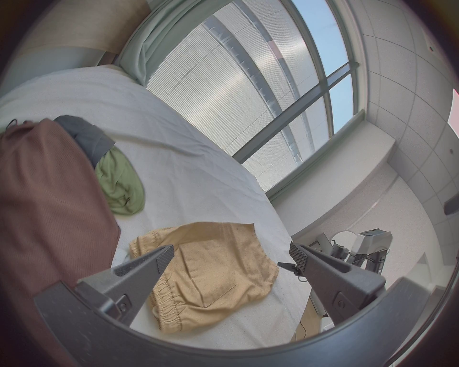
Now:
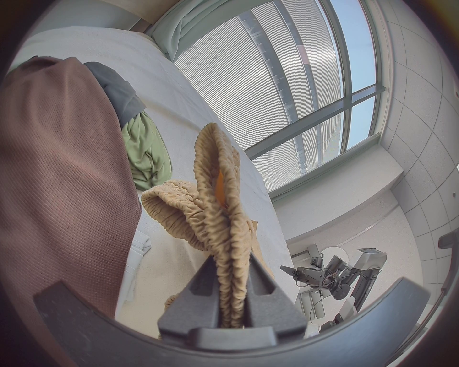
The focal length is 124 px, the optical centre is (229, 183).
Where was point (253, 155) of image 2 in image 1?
[244, 157]
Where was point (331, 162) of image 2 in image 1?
[322, 149]
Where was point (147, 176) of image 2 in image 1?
[122, 202]
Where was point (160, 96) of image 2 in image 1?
[131, 125]
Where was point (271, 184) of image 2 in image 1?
[270, 182]
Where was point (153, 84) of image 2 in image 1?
[124, 115]
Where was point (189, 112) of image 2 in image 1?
[164, 132]
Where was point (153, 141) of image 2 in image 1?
[123, 172]
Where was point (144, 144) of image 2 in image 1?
[114, 177]
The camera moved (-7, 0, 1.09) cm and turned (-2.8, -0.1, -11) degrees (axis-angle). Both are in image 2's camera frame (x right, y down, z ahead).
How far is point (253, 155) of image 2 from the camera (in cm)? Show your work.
In image 1: (244, 157)
Lens distortion: small
Corrected for the turn = (244, 157) rotated by (2.8, 0.1, 11) degrees = (250, 154)
Disparity in x = 250 − 253 = -3 px, too small to triangulate
Depth by eye ≈ 153.1 cm
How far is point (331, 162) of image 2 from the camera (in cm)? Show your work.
In image 1: (322, 149)
Lens distortion: too large to triangulate
Depth by eye ≈ 173.6 cm
